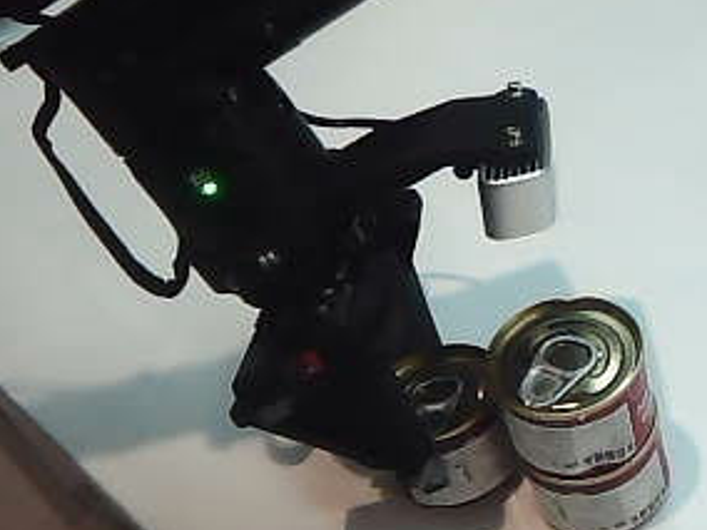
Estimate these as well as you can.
[request] How much distance separates the camera from the point at (414, 371) in cm? Answer in JSON.
[reply] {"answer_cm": 43.1}
[request] Range to the point at (685, 369) in cm? Answer in JSON.
[reply] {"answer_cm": 44.1}
[request] what is the distance from camera to the point at (387, 3) minus the distance to the point at (250, 297)
Report lengths in cm. Answer in JSON.
[reply] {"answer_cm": 37.8}
[request] Give me the range from the camera to the point at (210, 503). Report lengths in cm. Answer in JSON.
[reply] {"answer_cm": 47.4}
[request] depth check: the point at (138, 329) beyond the point at (546, 170)? Answer in JSON.
[reply] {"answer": true}
[request] Estimate the true distance between the point at (685, 369) and the point at (387, 3). Report lengths in cm. Answer in JSON.
[reply] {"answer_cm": 39.2}
